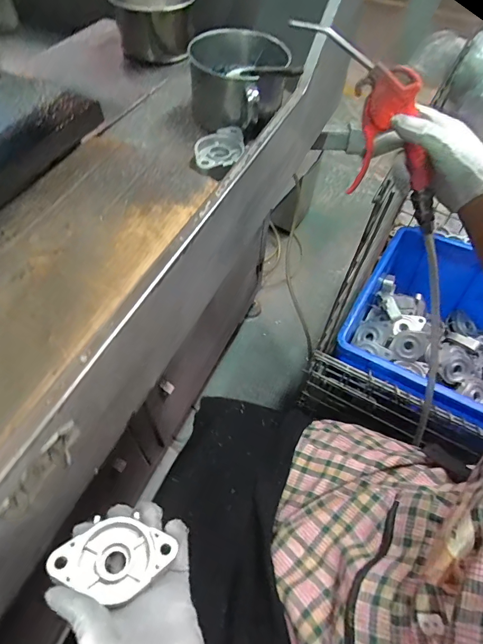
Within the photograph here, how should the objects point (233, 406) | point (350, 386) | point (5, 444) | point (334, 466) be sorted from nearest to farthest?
point (5, 444) < point (334, 466) < point (233, 406) < point (350, 386)

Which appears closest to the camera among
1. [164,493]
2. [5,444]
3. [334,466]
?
[5,444]

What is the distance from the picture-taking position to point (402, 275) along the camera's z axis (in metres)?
1.026

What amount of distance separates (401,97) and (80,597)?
0.546 metres

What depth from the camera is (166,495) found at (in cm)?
56.0

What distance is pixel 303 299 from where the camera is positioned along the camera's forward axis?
1475mm

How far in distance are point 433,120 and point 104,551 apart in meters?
0.510

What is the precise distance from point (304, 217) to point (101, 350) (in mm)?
1503

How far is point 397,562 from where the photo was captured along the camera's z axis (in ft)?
1.211

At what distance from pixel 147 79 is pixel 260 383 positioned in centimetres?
90.3

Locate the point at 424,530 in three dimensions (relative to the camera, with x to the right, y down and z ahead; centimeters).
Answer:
(17.9, 20.4, 38.0)

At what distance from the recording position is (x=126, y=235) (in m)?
0.414

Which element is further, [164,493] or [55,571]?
[164,493]

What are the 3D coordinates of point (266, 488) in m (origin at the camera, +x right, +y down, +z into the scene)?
(0.033, 0.227, 0.530)

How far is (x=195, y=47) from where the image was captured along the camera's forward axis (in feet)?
1.872

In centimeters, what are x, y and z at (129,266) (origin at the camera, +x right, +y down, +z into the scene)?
(-11.3, -5.6, 39.4)

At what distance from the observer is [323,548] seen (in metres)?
0.447

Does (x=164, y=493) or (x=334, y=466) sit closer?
(x=334, y=466)

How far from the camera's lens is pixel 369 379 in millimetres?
761

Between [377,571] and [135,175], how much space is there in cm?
48.2

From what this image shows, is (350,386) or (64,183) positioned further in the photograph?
(350,386)

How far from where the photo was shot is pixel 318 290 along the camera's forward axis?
4.926 ft

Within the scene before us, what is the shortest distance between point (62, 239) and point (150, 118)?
27.4 centimetres
